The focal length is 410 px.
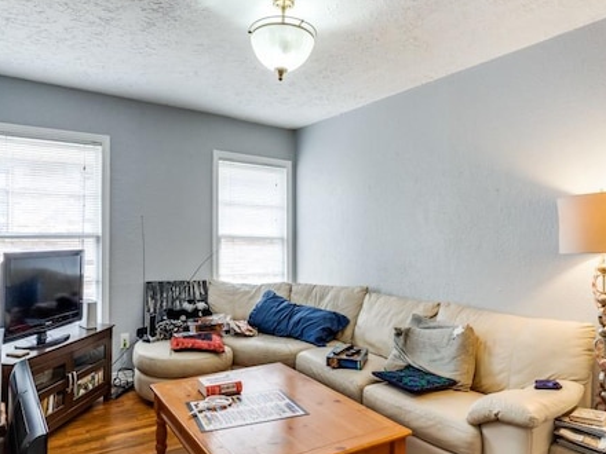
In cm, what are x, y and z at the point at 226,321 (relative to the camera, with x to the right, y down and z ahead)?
(-72, 88, 372)

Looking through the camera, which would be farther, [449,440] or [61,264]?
[61,264]

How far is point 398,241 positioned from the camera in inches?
147

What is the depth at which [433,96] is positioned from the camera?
352 cm

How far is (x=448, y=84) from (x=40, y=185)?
340 cm

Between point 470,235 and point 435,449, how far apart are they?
5.15 feet

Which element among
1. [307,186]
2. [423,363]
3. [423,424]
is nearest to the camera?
[423,424]

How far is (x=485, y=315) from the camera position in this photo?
2.89 metres

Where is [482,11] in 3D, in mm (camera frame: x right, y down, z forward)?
(981, -1192, 2504)

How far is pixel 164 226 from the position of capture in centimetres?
392

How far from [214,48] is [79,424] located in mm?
2816

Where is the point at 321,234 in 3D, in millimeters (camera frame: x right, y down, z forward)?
(180, 95, 4571)

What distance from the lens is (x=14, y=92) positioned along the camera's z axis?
3146 mm

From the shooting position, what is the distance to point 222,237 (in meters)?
4.36

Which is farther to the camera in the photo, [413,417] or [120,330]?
[120,330]

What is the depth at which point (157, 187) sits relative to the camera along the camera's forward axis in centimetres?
389

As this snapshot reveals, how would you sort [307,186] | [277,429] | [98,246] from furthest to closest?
[307,186], [98,246], [277,429]

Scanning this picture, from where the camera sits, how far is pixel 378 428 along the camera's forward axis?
196 centimetres

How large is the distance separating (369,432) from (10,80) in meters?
3.63

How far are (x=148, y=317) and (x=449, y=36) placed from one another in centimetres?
325

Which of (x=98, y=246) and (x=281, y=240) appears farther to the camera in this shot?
(x=281, y=240)

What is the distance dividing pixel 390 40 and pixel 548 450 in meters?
2.47

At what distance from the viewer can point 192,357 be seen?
310cm
